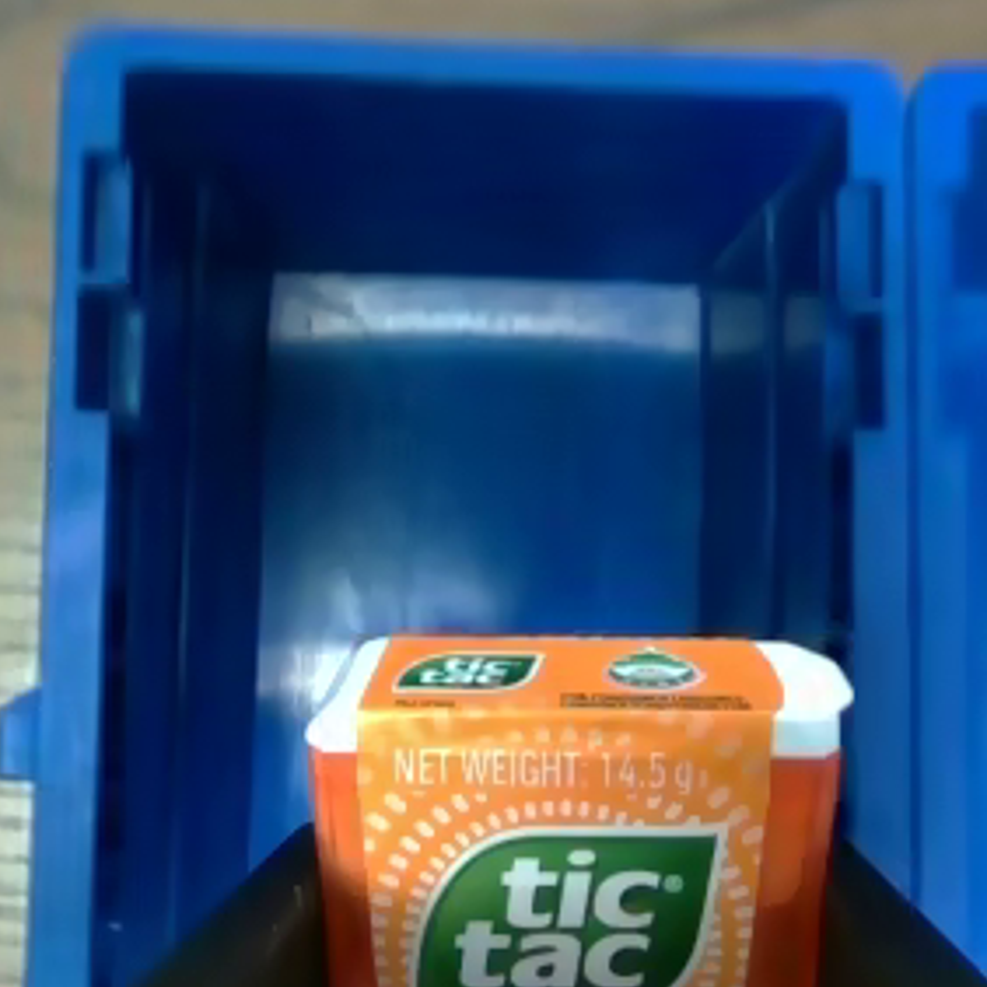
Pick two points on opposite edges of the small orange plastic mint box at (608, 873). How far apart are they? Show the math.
Physical span: about 3.4 cm
Opposite edges: (323, 873), (820, 873)
Span in pixels = 820 - 323 = 497 px
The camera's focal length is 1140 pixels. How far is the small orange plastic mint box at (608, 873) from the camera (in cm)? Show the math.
Distance = focal length * physical span / span in pixels = 1140 * 3.4 / 497 = 7.8 cm
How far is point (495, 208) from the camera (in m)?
0.175
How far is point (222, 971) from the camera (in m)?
0.072
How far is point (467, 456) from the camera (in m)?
0.208
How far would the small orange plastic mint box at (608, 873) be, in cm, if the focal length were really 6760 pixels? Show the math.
Distance = focal length * physical span / span in pixels = 6760 * 3.4 / 497 = 46.2 cm
